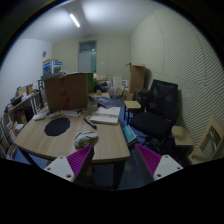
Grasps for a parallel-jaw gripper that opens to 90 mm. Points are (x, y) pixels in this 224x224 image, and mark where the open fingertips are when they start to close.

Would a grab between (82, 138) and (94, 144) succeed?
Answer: No

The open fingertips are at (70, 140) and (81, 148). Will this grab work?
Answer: No

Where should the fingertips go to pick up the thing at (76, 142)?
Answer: [[73, 140], [85, 146]]

